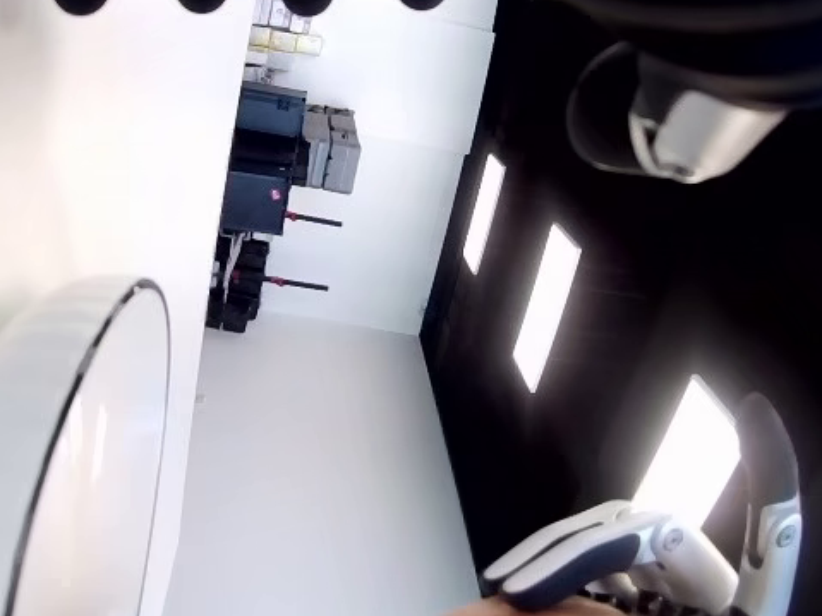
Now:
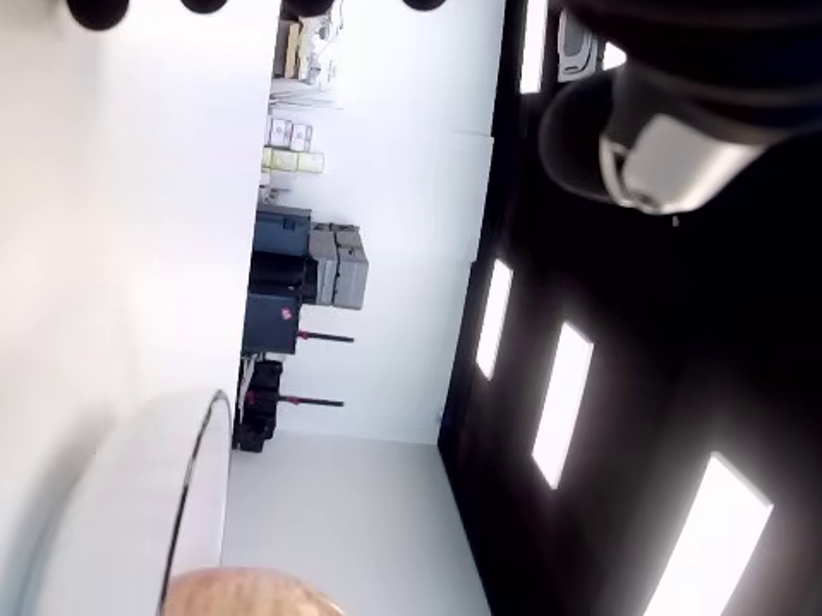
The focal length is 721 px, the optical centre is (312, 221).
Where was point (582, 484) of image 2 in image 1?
[561, 391]
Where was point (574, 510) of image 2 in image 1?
[551, 415]
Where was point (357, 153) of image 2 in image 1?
[357, 38]
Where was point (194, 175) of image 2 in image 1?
[156, 40]
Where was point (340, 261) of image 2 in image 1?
[333, 145]
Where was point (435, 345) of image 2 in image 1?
[422, 236]
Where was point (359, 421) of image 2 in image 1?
[343, 306]
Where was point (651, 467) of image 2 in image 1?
[630, 383]
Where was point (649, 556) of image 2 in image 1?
[621, 475]
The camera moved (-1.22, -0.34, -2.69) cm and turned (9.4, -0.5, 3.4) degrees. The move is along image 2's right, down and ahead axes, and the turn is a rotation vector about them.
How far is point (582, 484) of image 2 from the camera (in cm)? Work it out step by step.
Match in image 1: (561, 391)
Lens distortion: too large to triangulate
Depth by eye ≈ 264.6 cm
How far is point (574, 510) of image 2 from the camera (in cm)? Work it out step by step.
Match in image 1: (551, 415)
Lens distortion: too large to triangulate
Depth by eye ≈ 264.2 cm
